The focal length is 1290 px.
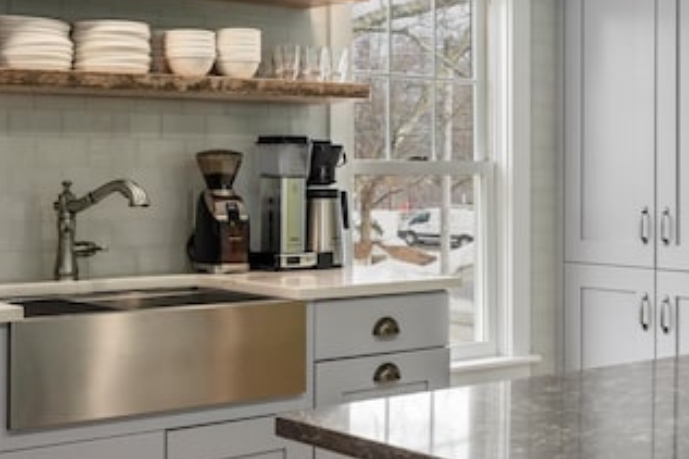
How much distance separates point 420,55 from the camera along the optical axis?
484cm

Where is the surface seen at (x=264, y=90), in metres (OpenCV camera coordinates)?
(-0.24, -0.42, 3.91)

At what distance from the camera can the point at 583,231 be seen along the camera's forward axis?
5130 millimetres

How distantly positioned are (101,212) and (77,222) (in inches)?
3.4

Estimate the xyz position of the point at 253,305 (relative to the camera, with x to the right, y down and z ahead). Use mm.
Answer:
(-237, 198, 3396)

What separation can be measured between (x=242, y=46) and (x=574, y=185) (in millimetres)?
1792

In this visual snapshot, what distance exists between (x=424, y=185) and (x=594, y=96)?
79 cm

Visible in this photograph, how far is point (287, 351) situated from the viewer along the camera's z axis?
3487 millimetres

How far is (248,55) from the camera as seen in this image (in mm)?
3915

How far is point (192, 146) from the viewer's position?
4.12 metres

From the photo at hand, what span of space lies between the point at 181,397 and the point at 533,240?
2263 mm

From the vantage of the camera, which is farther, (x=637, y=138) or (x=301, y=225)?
(x=637, y=138)

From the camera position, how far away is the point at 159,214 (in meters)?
4.06

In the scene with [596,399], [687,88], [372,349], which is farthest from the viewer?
[687,88]

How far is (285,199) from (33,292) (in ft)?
2.86

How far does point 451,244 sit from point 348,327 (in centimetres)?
142

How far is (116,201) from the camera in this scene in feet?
13.0

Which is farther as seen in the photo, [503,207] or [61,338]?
[503,207]

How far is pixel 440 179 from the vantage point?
4934mm

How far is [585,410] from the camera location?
1.82 m

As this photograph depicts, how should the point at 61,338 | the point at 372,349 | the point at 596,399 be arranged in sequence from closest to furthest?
the point at 596,399
the point at 61,338
the point at 372,349

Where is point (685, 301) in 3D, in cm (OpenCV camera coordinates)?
(127, 27, 475)
